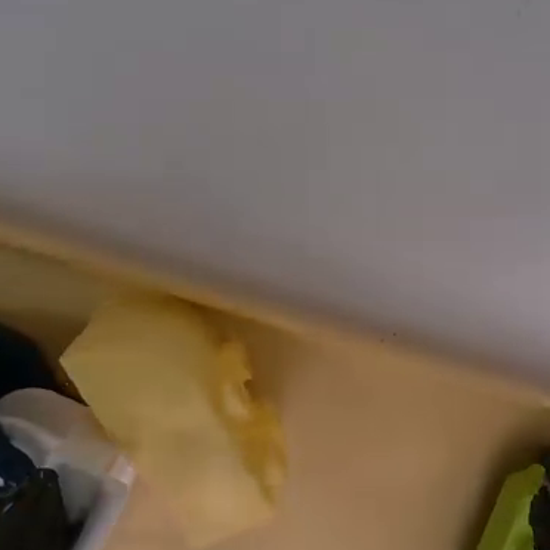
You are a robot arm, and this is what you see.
distance, fingertips to the sloped yellow block seen at (160,380): 0.037 meters
